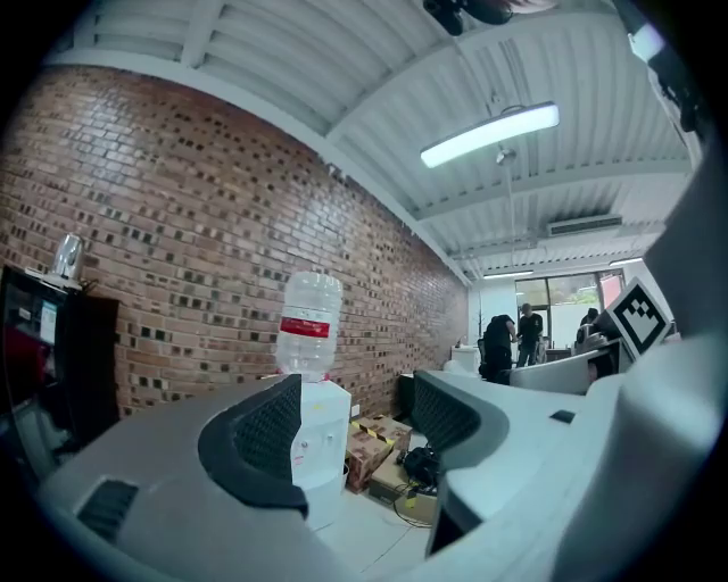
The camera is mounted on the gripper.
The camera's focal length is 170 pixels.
The actual distance between the surface at (299, 437) and the surface at (484, 184) is close to 2.85 metres.
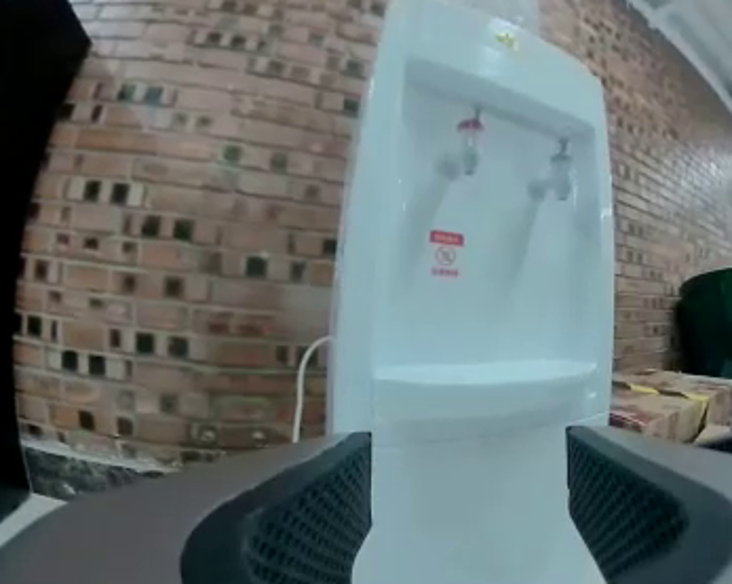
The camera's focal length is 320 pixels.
The actual distance between the surface at (271, 184) and the surface at (566, 13) is close to 1.43 metres.
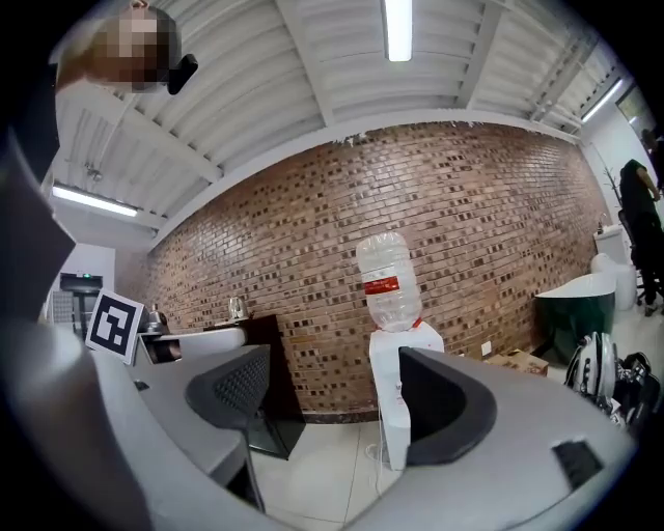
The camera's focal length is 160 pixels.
The actual distance between the surface at (311, 152) and the surface at (389, 350) is close to 1.63 metres.
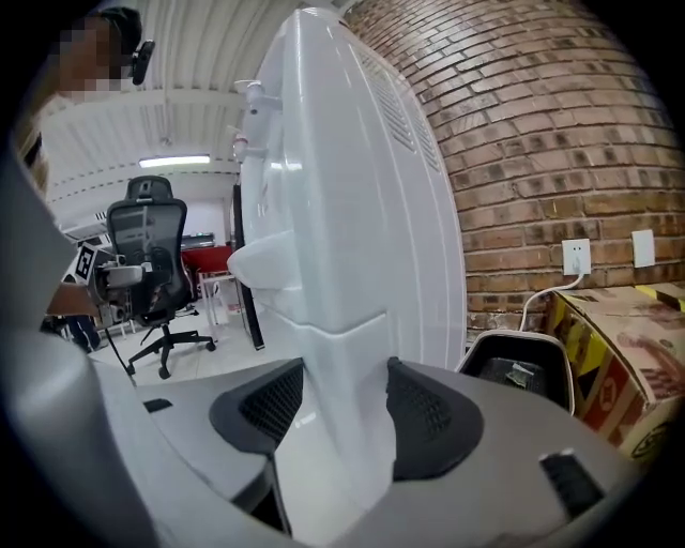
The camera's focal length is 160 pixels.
The actual distance between the surface at (339, 286) and the surface at (250, 361) is close to 0.98 metres.
